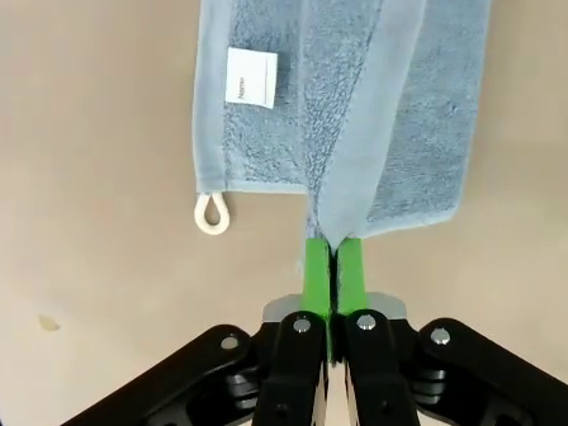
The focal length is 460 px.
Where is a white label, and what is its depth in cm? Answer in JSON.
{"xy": [252, 77], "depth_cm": 25.7}
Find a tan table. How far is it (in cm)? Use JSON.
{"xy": [71, 86], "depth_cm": 25.6}
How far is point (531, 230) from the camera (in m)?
0.301
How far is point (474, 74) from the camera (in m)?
0.266
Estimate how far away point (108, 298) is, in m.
0.303
